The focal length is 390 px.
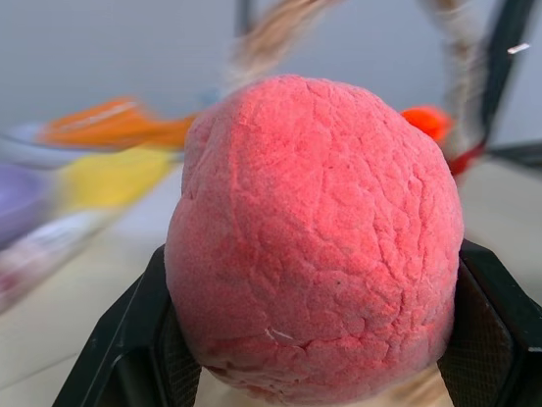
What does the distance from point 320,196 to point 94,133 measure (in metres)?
0.541

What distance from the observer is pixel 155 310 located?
63mm

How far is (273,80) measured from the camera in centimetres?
7.1

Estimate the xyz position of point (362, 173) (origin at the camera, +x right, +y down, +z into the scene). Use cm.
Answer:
(1.5, -0.5, 6.4)

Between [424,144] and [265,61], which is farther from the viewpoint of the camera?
[265,61]

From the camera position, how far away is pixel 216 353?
6.5 centimetres

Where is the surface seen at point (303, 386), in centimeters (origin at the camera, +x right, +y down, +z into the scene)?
(0.6, 3.1, 6.5)

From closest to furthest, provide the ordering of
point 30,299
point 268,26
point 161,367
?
1. point 161,367
2. point 268,26
3. point 30,299

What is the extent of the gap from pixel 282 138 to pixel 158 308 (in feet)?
0.114

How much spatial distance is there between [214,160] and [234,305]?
0.024 meters

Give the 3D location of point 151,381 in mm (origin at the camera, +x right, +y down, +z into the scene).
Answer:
(-19, 28, 61)

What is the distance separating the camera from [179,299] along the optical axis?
0.066 m

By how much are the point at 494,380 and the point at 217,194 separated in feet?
0.180

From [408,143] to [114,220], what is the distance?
0.383m

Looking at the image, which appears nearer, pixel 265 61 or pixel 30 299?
pixel 265 61

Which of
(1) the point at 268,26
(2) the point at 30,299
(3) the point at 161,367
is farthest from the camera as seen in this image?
(2) the point at 30,299

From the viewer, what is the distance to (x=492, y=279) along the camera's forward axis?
68mm

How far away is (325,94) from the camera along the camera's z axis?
0.072 metres

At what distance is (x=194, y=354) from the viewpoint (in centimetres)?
6.9

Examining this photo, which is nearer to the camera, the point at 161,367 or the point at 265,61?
the point at 161,367

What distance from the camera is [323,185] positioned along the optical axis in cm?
6.2

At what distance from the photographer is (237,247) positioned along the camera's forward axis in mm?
60
